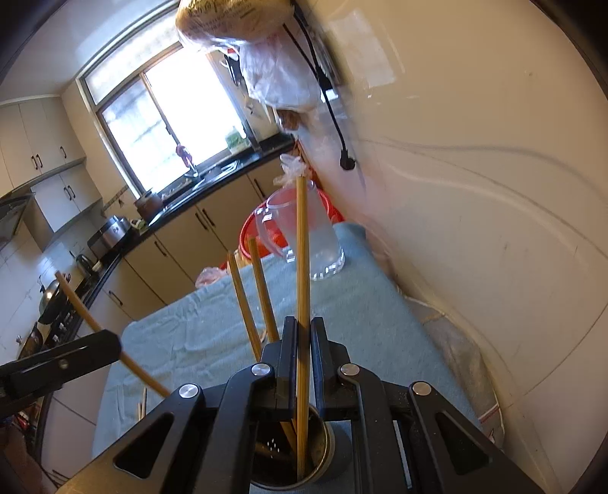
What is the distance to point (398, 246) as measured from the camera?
0.537 meters

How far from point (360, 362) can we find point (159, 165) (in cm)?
212.4

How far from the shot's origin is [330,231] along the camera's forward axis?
36.4cm

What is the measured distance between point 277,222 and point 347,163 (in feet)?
0.927

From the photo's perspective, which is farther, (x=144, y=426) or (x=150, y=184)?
(x=150, y=184)

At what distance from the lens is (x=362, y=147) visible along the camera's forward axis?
1.463ft

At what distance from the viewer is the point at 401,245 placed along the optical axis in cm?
51.3

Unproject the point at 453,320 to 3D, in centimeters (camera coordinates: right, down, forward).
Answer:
(30.5, 11.4, 37.9)

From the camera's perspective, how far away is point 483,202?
0.194 metres

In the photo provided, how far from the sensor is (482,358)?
0.291 metres

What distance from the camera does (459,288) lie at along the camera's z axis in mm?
324

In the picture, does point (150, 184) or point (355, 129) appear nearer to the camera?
point (355, 129)

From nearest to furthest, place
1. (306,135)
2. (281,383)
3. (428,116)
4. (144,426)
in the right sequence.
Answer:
(144,426)
(281,383)
(428,116)
(306,135)

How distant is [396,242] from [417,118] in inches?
13.69

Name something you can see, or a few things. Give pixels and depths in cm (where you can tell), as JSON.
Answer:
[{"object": "lighter chopstick", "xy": [302, 266], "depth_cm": 12.8}, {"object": "metal holder", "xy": [296, 452]}]

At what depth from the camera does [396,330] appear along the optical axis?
10.58 inches

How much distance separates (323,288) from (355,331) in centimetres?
10.4

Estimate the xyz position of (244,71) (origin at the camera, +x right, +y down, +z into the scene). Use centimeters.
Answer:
(-13.2, -46.2, 41.0)
